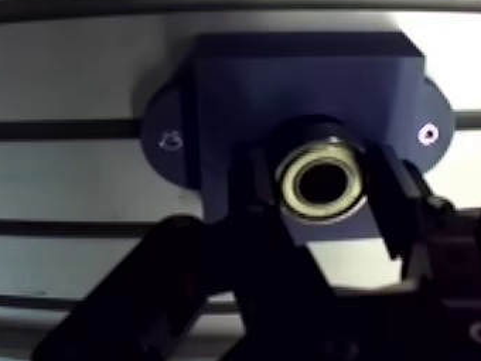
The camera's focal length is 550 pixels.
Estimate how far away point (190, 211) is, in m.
0.226
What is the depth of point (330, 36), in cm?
18.3
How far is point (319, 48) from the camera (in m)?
0.174
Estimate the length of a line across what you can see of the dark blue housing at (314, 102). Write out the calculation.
True span ≈ 10.4 cm
Edges: (140, 142), (427, 77)
Apparent span = √((427 - 140)² + (142 - 77)²) = 294 px
